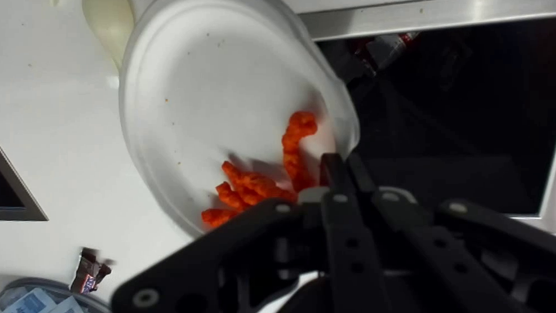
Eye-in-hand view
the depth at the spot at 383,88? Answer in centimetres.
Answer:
roughly 27.0 centimetres
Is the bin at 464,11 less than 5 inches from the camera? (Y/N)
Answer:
N
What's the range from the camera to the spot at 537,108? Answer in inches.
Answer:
roughly 10.3 inches
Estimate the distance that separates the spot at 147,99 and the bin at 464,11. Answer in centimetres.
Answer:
roughly 18.2 centimetres
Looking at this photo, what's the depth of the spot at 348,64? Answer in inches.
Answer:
roughly 10.4 inches
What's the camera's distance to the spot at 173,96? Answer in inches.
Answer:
roughly 8.2 inches
